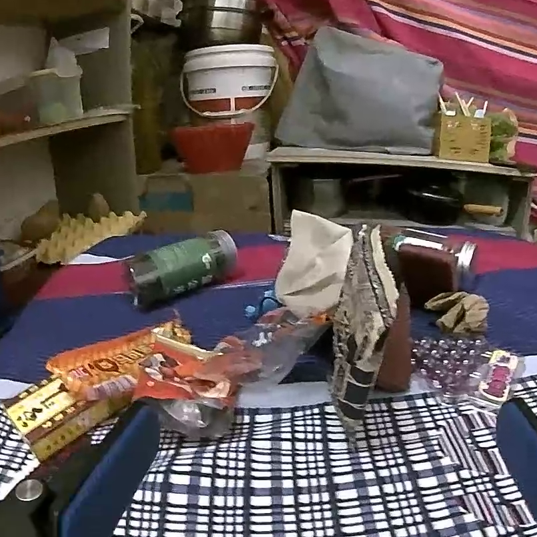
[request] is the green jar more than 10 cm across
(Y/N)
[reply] N
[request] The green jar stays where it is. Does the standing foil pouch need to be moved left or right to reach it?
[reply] Left
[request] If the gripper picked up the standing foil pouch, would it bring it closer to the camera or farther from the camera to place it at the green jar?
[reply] Farther
